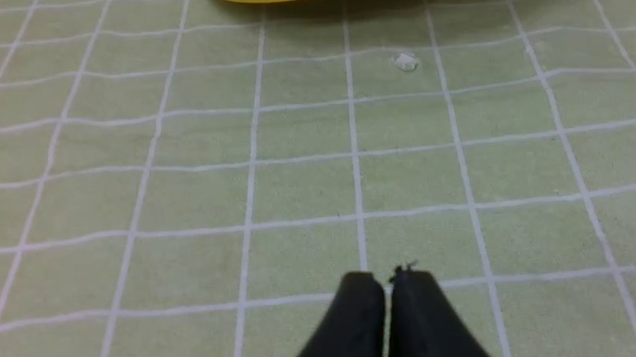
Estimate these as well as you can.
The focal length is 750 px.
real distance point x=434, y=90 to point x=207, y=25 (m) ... 0.146
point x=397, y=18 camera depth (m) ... 0.418
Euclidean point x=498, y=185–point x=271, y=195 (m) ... 0.098
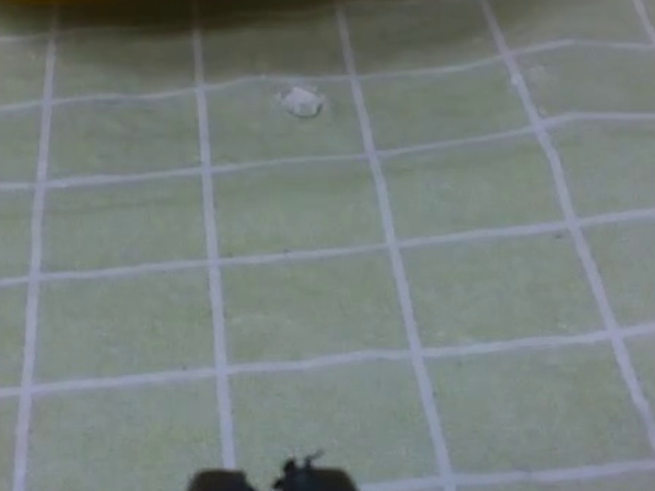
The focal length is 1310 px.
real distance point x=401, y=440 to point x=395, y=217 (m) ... 0.076
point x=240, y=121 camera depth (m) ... 0.387
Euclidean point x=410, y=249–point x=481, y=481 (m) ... 0.076
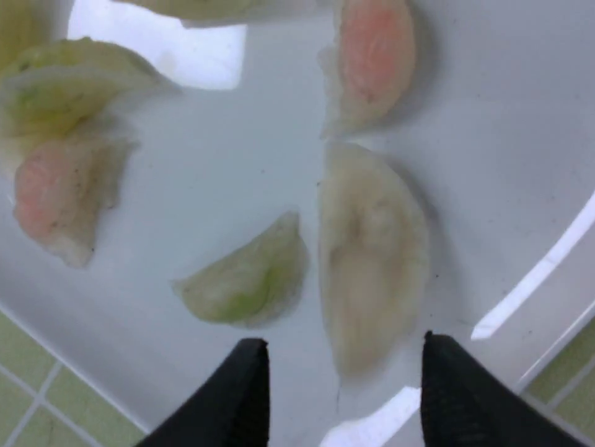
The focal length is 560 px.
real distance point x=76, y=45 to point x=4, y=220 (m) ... 0.068
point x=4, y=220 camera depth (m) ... 0.206
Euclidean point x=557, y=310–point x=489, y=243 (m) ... 0.026
